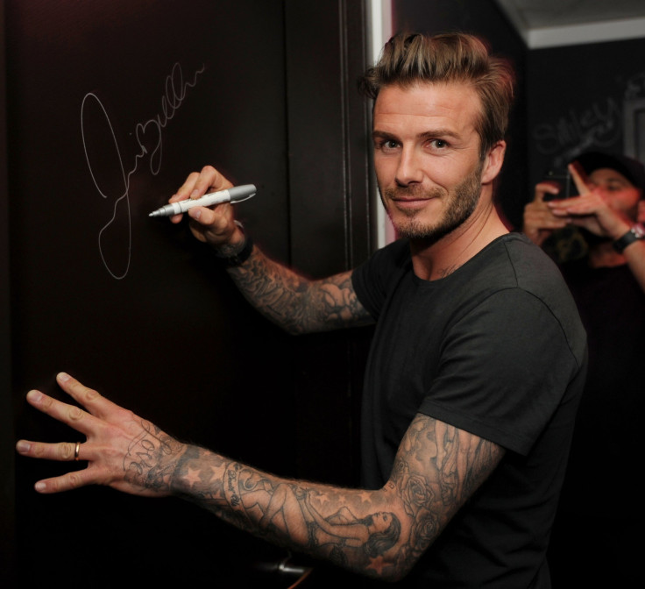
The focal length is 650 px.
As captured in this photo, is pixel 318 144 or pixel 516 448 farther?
pixel 318 144

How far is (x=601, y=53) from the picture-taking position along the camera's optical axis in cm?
313

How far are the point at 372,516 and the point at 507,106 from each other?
0.74 meters

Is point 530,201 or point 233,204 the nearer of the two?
point 233,204

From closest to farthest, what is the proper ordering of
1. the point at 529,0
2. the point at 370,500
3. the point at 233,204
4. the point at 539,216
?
the point at 370,500 < the point at 233,204 < the point at 539,216 < the point at 529,0

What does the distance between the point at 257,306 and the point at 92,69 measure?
1.91ft

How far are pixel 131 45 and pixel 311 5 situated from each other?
2.07ft

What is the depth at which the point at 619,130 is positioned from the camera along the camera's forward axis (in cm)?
309

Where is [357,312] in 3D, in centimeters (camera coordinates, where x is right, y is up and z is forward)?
(8, -4, 138)

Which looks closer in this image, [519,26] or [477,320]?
[477,320]

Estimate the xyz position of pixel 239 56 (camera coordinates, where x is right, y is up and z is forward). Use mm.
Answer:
(-161, 462, 1262)

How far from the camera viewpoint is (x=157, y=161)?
3.31ft

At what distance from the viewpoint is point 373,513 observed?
32.8 inches

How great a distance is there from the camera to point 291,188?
1492 mm

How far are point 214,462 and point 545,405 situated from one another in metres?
0.45

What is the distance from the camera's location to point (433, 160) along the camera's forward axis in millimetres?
1051

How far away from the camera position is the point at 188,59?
1090mm

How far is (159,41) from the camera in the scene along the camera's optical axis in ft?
3.31

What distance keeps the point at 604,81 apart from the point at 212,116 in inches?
102

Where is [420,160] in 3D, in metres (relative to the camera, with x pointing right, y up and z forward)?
(0.16, 0.22, 1.05)

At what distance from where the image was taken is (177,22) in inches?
41.6

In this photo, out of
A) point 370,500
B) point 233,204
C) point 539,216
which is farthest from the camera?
point 539,216

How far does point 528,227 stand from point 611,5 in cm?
142
